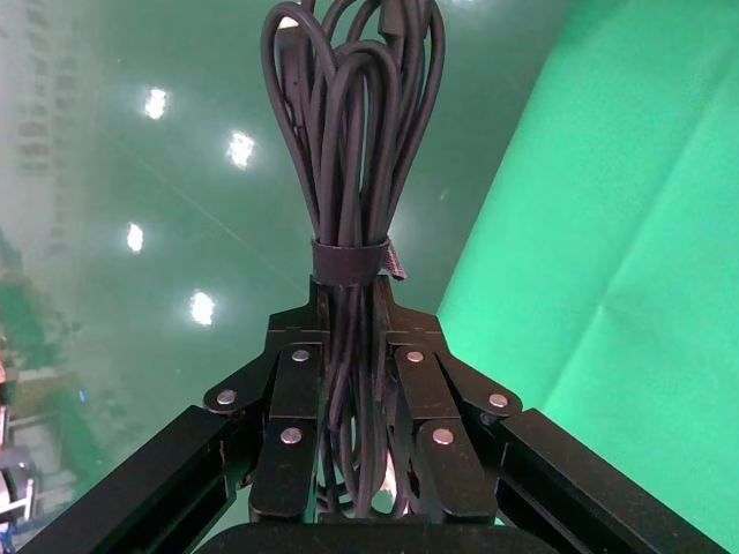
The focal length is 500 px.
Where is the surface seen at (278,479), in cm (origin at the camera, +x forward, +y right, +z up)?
(8.4, -1.6, -3.5)

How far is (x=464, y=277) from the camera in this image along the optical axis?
0.45 meters

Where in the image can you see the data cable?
(353, 231)

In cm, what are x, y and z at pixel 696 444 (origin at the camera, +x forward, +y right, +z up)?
(35.3, 21.7, -11.2)

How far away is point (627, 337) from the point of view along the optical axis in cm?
37.2

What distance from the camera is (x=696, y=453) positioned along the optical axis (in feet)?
1.16

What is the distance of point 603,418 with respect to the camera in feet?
1.28

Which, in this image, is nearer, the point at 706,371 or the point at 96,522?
the point at 96,522

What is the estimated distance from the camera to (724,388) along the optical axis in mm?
340

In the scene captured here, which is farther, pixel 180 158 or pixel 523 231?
pixel 180 158

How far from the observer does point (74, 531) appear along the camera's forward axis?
7.2cm

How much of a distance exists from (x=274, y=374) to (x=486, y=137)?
0.35 meters

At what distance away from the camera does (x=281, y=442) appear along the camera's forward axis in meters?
0.09

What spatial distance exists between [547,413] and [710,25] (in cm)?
28.4

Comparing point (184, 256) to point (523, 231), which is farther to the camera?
point (184, 256)

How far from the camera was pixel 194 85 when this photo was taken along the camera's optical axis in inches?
26.21

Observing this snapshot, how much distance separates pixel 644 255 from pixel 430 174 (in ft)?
0.59

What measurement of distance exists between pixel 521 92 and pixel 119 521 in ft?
1.31
